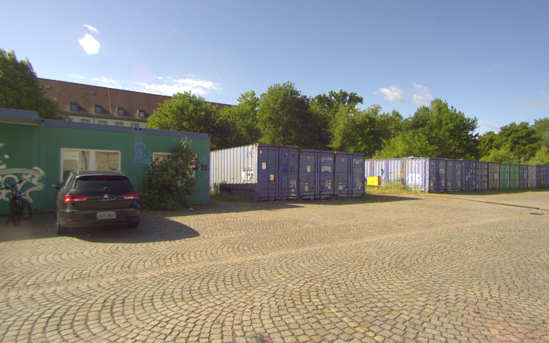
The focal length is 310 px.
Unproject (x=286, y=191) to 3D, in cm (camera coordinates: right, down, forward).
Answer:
(60, 98, 1543)

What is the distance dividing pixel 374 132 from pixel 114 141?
44664 millimetres

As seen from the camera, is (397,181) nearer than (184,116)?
Yes

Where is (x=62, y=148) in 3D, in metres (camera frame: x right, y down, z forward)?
(-7.24, -0.76, 10.39)

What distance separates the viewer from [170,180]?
11.1m

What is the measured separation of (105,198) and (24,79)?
3293 centimetres

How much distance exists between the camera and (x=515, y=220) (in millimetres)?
10004

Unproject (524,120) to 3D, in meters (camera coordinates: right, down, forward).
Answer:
(60.68, -11.85, 74.55)

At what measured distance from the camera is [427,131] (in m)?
54.8

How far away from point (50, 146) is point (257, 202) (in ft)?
26.3

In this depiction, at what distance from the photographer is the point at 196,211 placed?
1058cm

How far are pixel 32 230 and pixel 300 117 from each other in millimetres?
40096

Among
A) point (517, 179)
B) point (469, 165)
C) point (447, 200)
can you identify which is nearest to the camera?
point (447, 200)

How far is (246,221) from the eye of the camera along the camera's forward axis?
29.5 feet

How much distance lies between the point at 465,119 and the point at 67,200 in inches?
2807

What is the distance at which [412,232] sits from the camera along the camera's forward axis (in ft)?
26.1

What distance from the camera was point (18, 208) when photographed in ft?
26.4

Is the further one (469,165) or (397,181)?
(469,165)

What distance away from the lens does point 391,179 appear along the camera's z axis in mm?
24785

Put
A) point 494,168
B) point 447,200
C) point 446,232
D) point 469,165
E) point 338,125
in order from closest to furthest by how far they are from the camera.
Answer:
point 446,232 < point 447,200 < point 469,165 < point 494,168 < point 338,125

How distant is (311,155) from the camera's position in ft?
53.6

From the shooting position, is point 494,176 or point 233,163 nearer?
point 233,163

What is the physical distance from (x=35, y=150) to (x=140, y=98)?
66083mm
